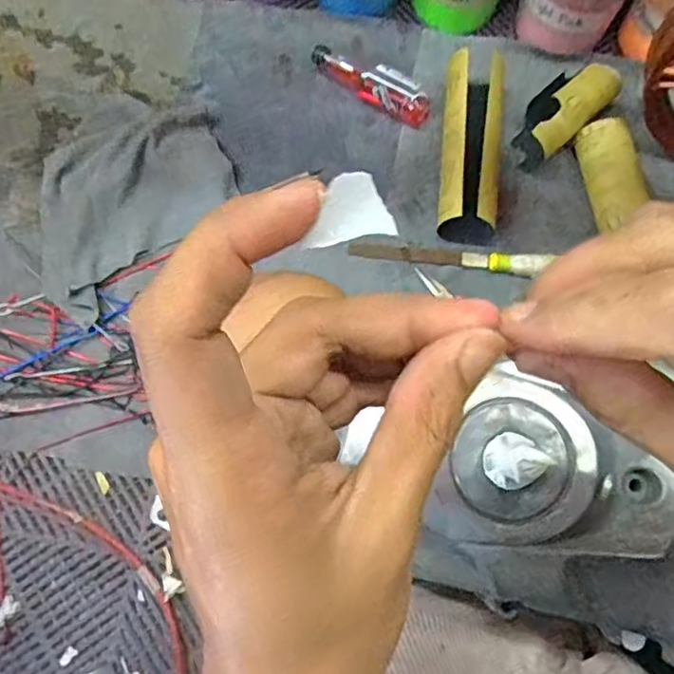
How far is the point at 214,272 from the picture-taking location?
123 millimetres

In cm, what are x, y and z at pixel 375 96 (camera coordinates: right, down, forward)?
(5.8, -36.4, 94.2)

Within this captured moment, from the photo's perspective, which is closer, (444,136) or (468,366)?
(468,366)

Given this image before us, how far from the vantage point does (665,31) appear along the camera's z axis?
0.820 meters

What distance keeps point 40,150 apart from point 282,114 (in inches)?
14.38

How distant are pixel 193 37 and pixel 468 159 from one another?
0.507m

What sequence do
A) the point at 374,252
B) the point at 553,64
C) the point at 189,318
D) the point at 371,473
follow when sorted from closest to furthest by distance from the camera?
the point at 189,318 < the point at 371,473 < the point at 374,252 < the point at 553,64

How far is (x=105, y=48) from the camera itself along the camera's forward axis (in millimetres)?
993

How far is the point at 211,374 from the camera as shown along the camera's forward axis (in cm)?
12.8

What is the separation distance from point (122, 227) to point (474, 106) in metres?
0.541

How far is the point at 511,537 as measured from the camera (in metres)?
0.295

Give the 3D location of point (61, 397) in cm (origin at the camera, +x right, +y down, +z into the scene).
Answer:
(-36.9, 8.1, 83.3)

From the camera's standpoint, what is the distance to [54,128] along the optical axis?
3.087 feet

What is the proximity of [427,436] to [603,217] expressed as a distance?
839 millimetres

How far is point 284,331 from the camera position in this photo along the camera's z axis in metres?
0.164

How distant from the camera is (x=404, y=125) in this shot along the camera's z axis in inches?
37.35

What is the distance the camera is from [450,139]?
34.86 inches

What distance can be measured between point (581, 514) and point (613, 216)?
700 mm

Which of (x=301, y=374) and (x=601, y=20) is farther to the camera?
(x=601, y=20)

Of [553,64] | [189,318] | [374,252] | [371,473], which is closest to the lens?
[189,318]

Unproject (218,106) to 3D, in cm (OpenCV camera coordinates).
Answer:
(-17.9, -34.8, 94.2)

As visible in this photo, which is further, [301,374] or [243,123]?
[243,123]

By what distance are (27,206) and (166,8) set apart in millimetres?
414
